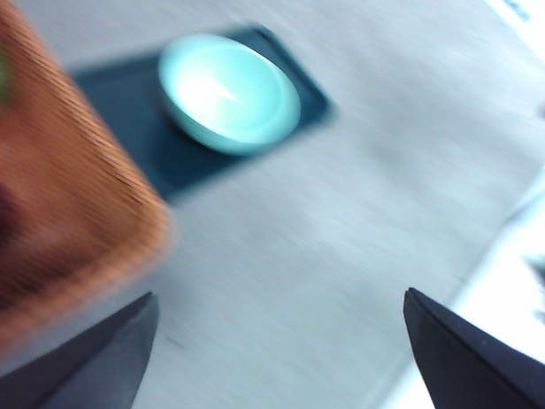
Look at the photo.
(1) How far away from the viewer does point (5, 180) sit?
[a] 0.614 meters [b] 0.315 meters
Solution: [b]
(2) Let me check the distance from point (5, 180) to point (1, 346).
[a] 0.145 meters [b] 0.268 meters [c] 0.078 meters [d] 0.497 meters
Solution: [a]
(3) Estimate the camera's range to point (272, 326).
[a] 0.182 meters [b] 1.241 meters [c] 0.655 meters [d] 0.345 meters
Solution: [d]
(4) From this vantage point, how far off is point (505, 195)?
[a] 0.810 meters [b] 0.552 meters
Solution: [b]
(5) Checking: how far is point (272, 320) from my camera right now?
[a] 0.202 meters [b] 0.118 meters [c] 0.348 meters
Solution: [c]
